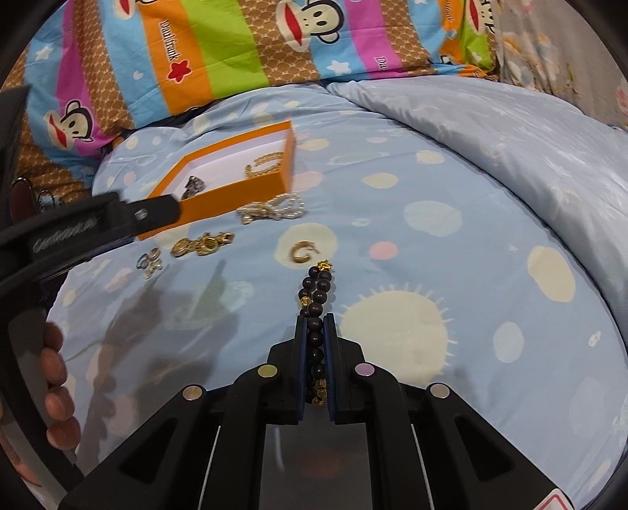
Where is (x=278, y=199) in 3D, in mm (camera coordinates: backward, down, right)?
(-204, -56, -32)

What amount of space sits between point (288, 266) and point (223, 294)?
5.2 centimetres

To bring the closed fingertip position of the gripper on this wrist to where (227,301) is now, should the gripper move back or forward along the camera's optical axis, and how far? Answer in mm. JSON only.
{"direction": "forward", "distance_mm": 31}

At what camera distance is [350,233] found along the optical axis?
181mm

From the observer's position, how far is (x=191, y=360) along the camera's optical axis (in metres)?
0.133

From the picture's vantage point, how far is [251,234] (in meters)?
0.205

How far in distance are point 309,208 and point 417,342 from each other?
0.145 metres

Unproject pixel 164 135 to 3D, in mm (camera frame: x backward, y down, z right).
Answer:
(-514, -359, -422)

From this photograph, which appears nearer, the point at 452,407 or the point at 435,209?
the point at 452,407

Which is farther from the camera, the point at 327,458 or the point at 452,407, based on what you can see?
the point at 327,458

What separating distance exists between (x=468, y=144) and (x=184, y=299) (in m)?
0.324

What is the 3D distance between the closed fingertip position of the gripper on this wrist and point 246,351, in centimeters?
4.4

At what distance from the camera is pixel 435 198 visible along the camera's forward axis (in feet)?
0.626

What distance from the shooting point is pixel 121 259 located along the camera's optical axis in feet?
0.781

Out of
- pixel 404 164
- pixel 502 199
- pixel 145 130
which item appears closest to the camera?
pixel 502 199

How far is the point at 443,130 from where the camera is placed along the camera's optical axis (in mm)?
244

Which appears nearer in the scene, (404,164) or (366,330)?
(366,330)

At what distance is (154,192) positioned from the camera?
0.945 ft

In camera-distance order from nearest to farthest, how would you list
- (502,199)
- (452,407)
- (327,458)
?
1. (452,407)
2. (327,458)
3. (502,199)

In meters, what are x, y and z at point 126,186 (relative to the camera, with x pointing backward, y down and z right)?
(-0.520, -0.224, -0.545)

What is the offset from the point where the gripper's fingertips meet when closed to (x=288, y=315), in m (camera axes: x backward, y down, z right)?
(-0.015, -0.006, -0.018)

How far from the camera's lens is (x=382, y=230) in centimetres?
17.6

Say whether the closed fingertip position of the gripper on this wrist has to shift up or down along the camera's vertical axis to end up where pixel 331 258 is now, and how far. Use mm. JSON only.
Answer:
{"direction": "up", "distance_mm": 40}

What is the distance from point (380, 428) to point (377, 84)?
2.156 feet

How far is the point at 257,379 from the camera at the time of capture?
73mm

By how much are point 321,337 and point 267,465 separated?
73 millimetres

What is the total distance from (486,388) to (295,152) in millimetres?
337
